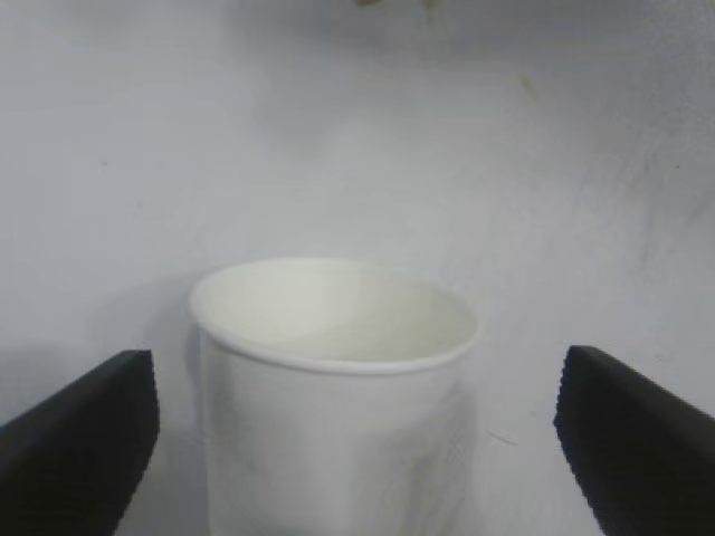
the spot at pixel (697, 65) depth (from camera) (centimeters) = 14.7
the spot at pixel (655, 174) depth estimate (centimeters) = 15.1
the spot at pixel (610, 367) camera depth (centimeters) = 10.8
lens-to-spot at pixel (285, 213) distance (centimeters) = 15.7
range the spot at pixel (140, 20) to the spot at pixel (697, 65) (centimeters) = 14.4
